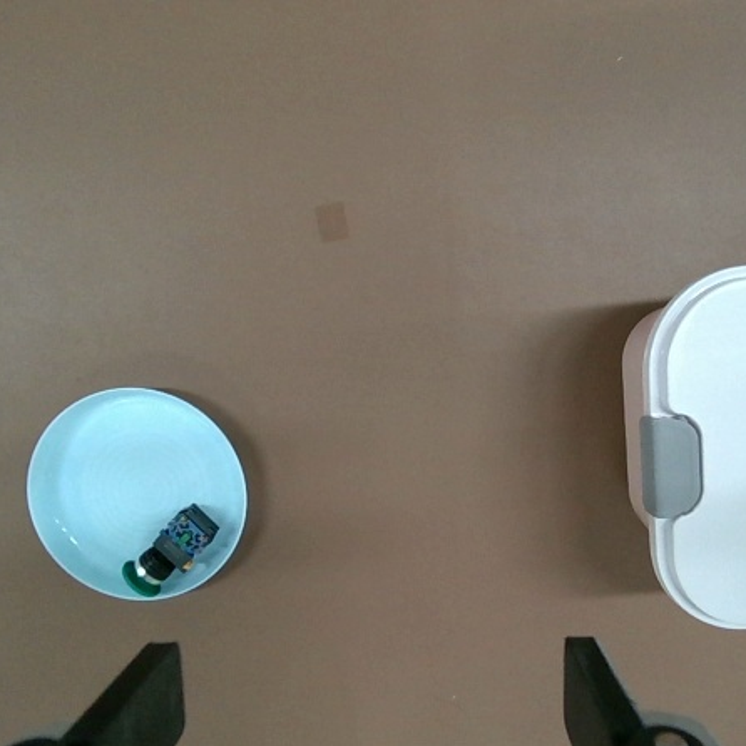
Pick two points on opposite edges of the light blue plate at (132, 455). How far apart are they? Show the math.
Real size ≈ 18.6 cm
Edges: (27, 494), (245, 494)
Size in pixels = 245 − 27 = 218 px
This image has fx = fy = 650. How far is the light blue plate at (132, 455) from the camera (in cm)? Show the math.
Distance = focal length × real size ÷ size in pixels = 650 × 18.6 ÷ 218 = 55.5 cm
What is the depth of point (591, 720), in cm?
12.3
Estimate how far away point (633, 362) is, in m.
0.470
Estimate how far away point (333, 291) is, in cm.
54.1
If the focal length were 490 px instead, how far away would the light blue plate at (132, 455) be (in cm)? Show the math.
Distance = focal length × real size ÷ size in pixels = 490 × 18.6 ÷ 218 = 41.8 cm
